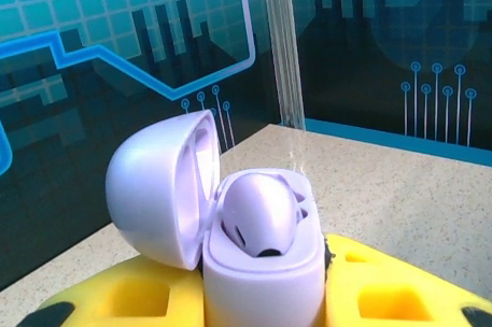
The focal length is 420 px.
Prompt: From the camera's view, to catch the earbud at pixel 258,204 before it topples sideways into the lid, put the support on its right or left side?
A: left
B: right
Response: A

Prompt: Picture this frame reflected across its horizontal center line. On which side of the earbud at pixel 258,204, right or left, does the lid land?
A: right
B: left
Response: B

